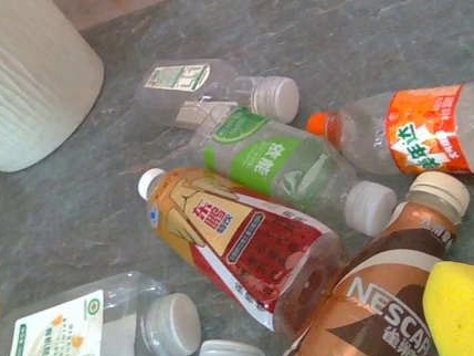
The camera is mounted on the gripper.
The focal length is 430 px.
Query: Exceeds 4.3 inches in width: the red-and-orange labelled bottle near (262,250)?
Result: no
